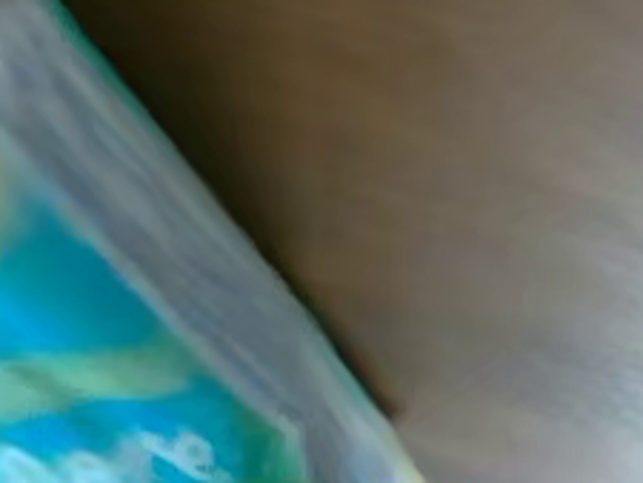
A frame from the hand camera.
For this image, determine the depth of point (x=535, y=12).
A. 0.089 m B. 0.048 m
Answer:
A
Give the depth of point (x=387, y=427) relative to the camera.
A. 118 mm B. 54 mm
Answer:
A
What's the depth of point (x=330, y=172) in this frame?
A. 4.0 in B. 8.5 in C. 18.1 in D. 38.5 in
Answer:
A
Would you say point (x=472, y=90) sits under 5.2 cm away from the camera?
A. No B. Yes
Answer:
A
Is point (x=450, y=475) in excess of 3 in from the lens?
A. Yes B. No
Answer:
A
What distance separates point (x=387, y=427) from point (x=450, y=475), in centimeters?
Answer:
1.1 cm
